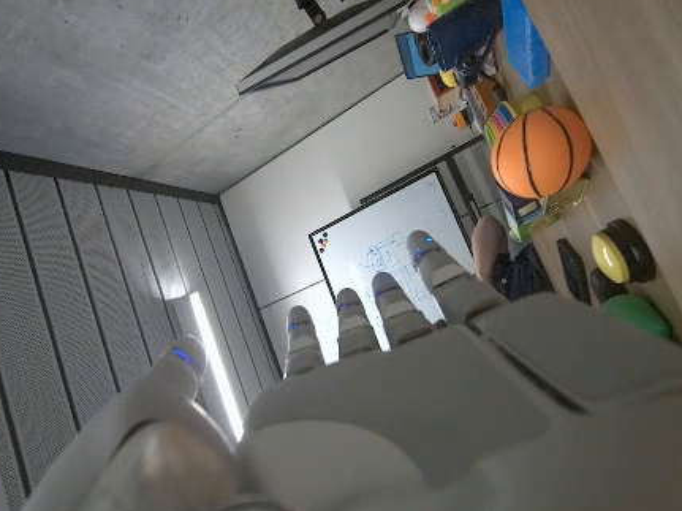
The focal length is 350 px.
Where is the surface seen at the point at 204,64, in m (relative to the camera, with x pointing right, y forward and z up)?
(-0.563, 1.376, 0.721)

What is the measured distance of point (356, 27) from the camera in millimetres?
716

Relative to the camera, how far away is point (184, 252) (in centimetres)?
198.6

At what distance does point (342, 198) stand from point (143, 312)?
1386mm

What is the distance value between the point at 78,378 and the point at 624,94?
157.1 centimetres

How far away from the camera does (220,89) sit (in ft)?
5.142

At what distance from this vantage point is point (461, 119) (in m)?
2.018

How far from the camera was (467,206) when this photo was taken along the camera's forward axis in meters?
1.910

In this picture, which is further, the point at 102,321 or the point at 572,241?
the point at 102,321

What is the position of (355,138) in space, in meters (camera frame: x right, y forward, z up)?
(0.070, 2.349, 0.699)

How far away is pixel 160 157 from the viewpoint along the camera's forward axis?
5.925 ft

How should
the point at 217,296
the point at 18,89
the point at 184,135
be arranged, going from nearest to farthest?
1. the point at 18,89
2. the point at 184,135
3. the point at 217,296

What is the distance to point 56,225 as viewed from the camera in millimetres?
1306

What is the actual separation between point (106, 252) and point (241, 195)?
3.899ft

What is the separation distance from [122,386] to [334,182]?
1.659 m

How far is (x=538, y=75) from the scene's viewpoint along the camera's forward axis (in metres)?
0.569

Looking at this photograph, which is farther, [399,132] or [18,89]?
[399,132]

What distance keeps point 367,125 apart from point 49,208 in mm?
1819

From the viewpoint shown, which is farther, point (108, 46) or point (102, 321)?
point (102, 321)

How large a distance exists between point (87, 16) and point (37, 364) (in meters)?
1.060

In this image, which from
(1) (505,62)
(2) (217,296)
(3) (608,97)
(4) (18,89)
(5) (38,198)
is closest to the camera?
(3) (608,97)

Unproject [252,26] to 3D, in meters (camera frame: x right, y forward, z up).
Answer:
(-0.352, 1.337, 0.817)

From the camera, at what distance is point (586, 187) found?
0.604 m
